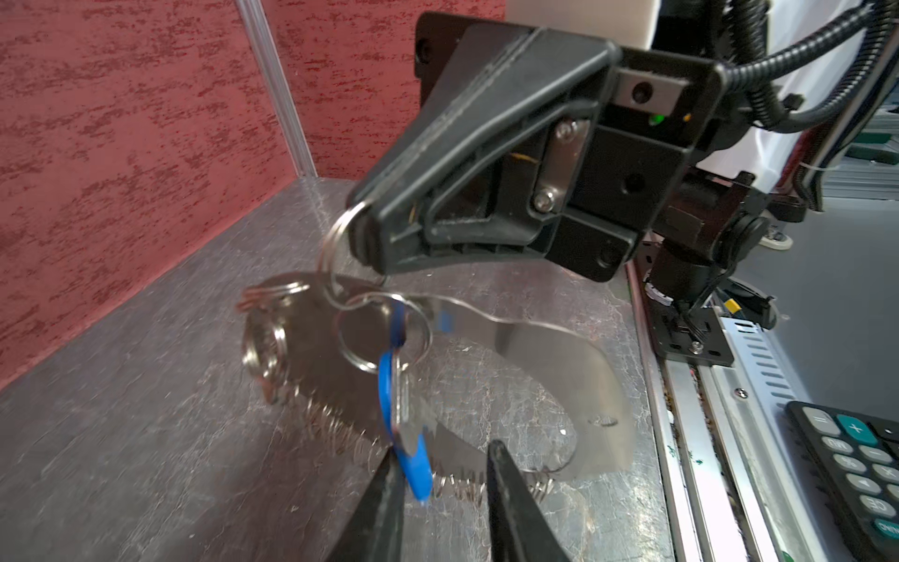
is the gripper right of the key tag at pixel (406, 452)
yes
